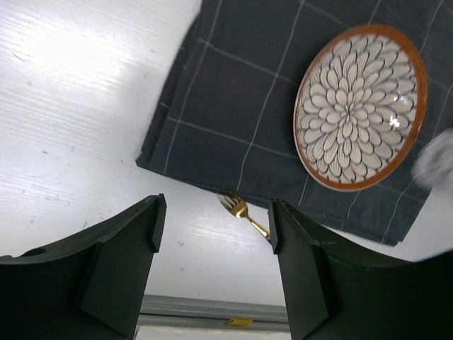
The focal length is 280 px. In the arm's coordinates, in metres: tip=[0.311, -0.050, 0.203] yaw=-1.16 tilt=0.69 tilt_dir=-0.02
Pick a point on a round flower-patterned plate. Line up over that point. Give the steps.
Round flower-patterned plate: pixel (361, 102)
Going straight down, the gripper lands at: (169, 146)
Error right in the image ≈ 0.261 m
Error up in the image ≈ 0.049 m
Image right, in the arm's axes = (cos(yaw), sin(yaw)) = (cos(-1.16), sin(-1.16)) = (0.399, -0.917)
Image up, in the arm's axes = (-sin(yaw), cos(yaw)) = (0.917, 0.399)
Move = error right × image right + error up × image up = 0.261 × (0.399, -0.917) + 0.049 × (0.917, 0.399) = (0.149, -0.220) m
Goal = tip + move = (0.311, -0.050) + (0.149, -0.220) = (0.460, -0.270) m
Length of the move = √(0.149² + (-0.220)²) = 0.266 m
Lined up before the move (within 0.02 m)? 0.266 ≥ 0.02, so no
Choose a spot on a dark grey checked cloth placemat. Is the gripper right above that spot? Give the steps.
Dark grey checked cloth placemat: pixel (219, 137)
Going straight down, the gripper lands at: (169, 146)
Error right in the image ≈ 0.061 m
Error up in the image ≈ 0.007 m
Image right, in the arm's axes = (cos(yaw), sin(yaw)) = (cos(-1.16), sin(-1.16)) = (0.399, -0.917)
Image up, in the arm's axes = (-sin(yaw), cos(yaw)) = (0.917, 0.399)
Move = error right × image right + error up × image up = 0.061 × (0.399, -0.917) + 0.007 × (0.917, 0.399) = (0.031, -0.053) m
Goal = tip + move = (0.311, -0.050) + (0.031, -0.053) = (0.342, -0.103) m
Length of the move = √(0.031² + (-0.053)²) = 0.061 m
Lined up (within 0.02 m)? 0.061 ≥ 0.02, so no
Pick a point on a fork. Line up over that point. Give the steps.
Fork: pixel (231, 202)
Going straight down, the gripper lands at: (169, 146)
Error right in the image ≈ 0.079 m
Error up in the image ≈ -0.080 m
Image right, in the arm's axes = (cos(yaw), sin(yaw)) = (cos(-1.16), sin(-1.16)) = (0.399, -0.917)
Image up, in the arm's axes = (-sin(yaw), cos(yaw)) = (0.917, 0.399)
Move = error right × image right + error up × image up = 0.079 × (0.399, -0.917) + (-0.080) × (0.917, 0.399) = (-0.042, -0.104) m
Goal = tip + move = (0.311, -0.050) + (-0.042, -0.104) = (0.269, -0.154) m
Length of the move = √((-0.042)² + (-0.104)²) = 0.112 m
Lined up before the move (within 0.02 m)? 0.112 ≥ 0.02, so no
